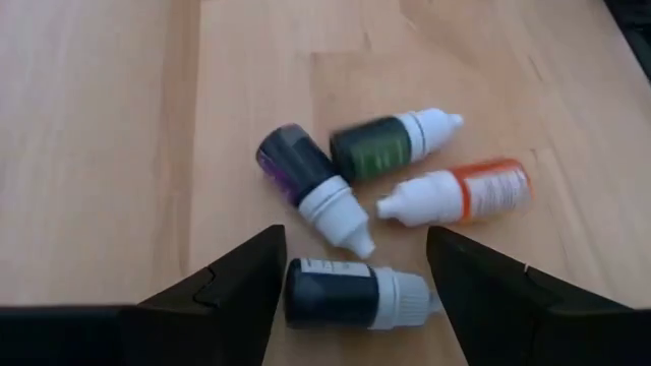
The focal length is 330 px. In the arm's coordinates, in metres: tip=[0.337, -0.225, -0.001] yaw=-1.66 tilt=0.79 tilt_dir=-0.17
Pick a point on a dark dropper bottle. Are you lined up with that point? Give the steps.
Dark dropper bottle: at (355, 296)
Going straight down, the gripper lands at: (358, 243)
Offset right in the picture ≈ -0.003 m
Offset up in the picture ≈ -0.018 m
Picture right, in the arm's axes = (cos(yaw), sin(yaw)) = (cos(-1.66), sin(-1.66)) = (-0.089, -0.996)
Picture up, in the arm's axes = (-sin(yaw), cos(yaw)) = (0.996, -0.089)
Move = offset right × picture right + offset up × picture up = -0.003 × (-0.089, -0.996) + (-0.018) × (0.996, -0.089) = (-0.018, 0.005) m
Target = tip + move = (0.337, -0.225) + (-0.018, 0.005) = (0.319, -0.220) m
Length of the move = √((-0.018)² + 0.005²) = 0.019 m
Lined up (within 0.02 m)? 0.019 < 0.02, so yes
